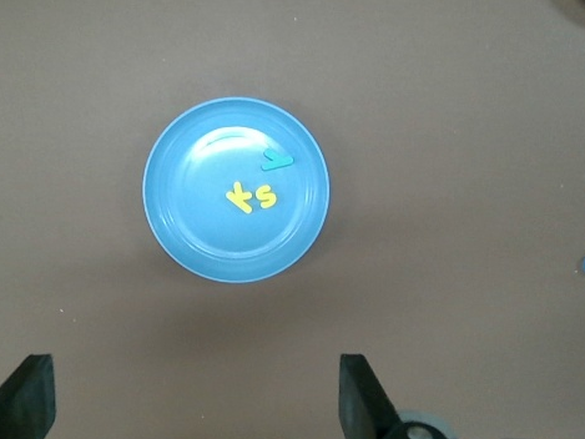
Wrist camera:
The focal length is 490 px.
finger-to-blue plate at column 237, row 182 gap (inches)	14.6
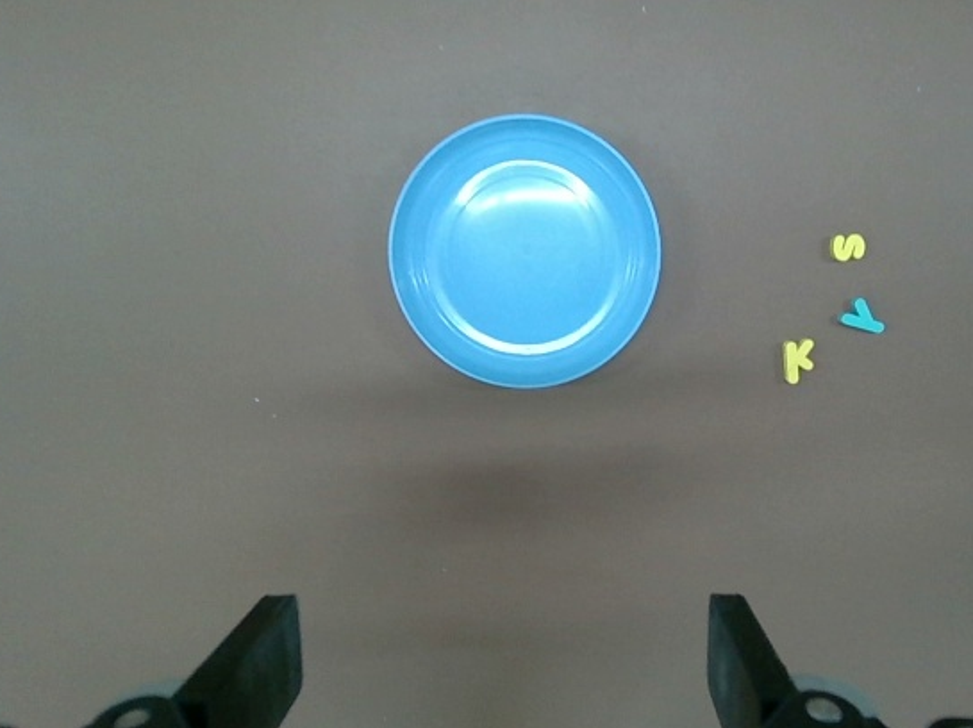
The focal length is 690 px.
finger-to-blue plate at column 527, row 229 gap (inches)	15.1
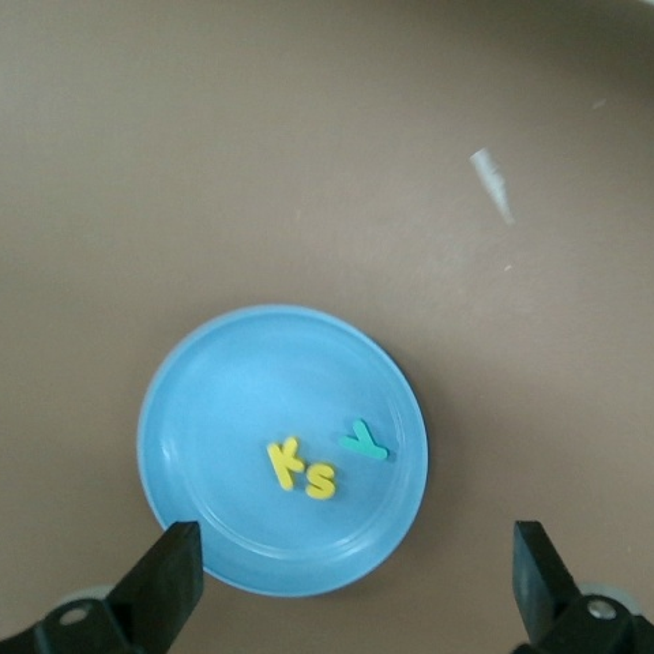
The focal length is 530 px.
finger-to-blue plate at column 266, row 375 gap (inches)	8.6
